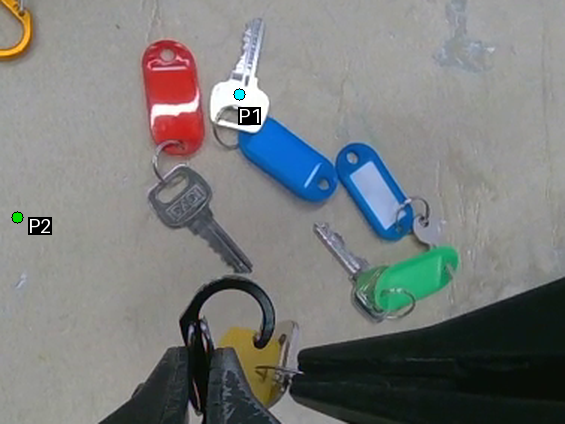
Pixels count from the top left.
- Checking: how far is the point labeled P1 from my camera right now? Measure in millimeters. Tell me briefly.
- About 252 millimeters.
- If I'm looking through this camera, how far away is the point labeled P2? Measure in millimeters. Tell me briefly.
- Somewhere near 213 millimeters.
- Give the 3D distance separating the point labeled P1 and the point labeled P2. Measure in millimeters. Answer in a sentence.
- They're about 104 millimeters apart.
